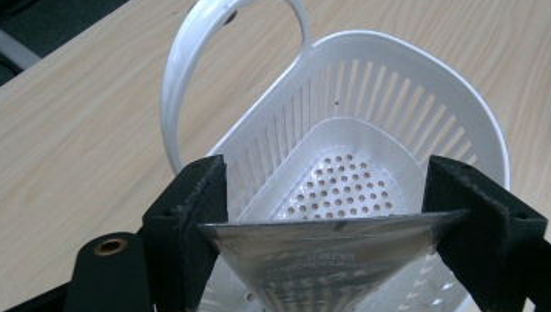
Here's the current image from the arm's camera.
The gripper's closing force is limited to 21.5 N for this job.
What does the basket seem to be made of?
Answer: Plastic
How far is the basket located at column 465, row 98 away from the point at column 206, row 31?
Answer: approximately 12.6cm
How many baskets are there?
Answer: Just one
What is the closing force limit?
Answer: The closing force limit is 21.5 N.
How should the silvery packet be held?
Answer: Grip it gently but firmly so that it doesn't slip or get crushed.
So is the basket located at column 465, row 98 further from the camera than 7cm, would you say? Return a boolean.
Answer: true
